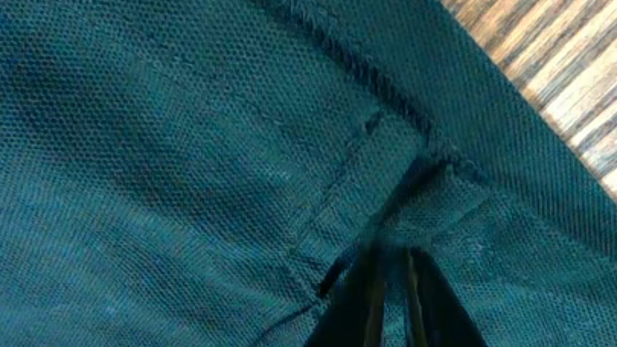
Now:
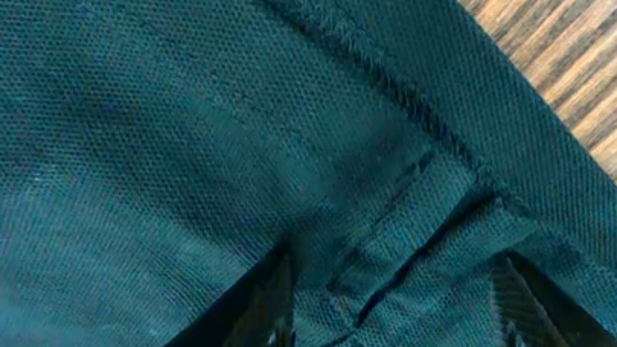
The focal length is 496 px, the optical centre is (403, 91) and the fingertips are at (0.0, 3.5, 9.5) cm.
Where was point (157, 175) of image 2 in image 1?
[99, 145]
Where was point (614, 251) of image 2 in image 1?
[568, 214]
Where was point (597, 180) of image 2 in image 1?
[548, 141]
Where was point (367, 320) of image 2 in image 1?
[331, 291]
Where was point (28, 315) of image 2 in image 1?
out of view
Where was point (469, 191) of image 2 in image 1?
[420, 154]
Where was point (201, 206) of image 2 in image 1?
[148, 176]
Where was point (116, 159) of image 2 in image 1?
[55, 129]
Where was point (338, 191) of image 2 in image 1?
[288, 156]
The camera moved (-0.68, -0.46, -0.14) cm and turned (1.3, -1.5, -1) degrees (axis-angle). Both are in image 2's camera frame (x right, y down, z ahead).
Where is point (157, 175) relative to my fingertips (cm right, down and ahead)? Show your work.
Match in image 1: (99, 145)
Lens distortion: small
Corrected for the turn = (99, 145) rotated by (-1.3, 1.5, 1) degrees = (115, 150)
Shift in x = 115 - 157 = -42 px
Pixels from centre = 115 - 403 = -288 px
Depth = (focal length * move right - pixels from centre * move ahead) / shift = (496 * (-0.68) - (-288) * (-0.14)) / (-42) = (-337.28 - 40.32) / (-42) = -377.6 / (-42) = 9.0 cm
Right of the camera = (x - centre x) * depth / focal length = (157 - 403) * 9.0 / 496 = -4.5 cm
Down from the camera = (y - centre y) * depth / focal length = (175 - 91) * 9.0 / 496 = 1.5 cm
Offset = (right, down, depth) - fingertips = (-4.5, 1.5, 9.0) - (0.0, 3.5, 9.5) = (-4.5, -2.0, -0.5) cm
If I closed now, would that point be between the fingertips? no
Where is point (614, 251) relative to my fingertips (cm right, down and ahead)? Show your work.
Match in image 1: (568, 214)
Lens distortion: small
Corrected for the turn = (568, 214) rotated by (-1.3, 1.5, 1) degrees = (581, 230)
Shift in x = 581 - 614 = -33 px
Pixels from centre = 581 - 403 = 178 px
Depth = (focal length * move right - pixels from centre * move ahead) / shift = (496 * (-0.68) - 178 * (-0.14)) / (-33) = (-337.28 - (-24.92)) / (-33) = -312.36 / (-33) = 9.5 cm
Right of the camera = (x - centre x) * depth / focal length = (614 - 403) * 9.5 / 496 = 4.0 cm
Down from the camera = (y - centre y) * depth / focal length = (251 - 91) * 9.5 / 496 = 3.1 cm
Offset = (right, down, depth) - fingertips = (4.0, 3.1, 9.5) - (0.0, 3.5, 9.5) = (4.0, -0.4, 0.0) cm
If I closed now, would that point be between the fingertips? maybe
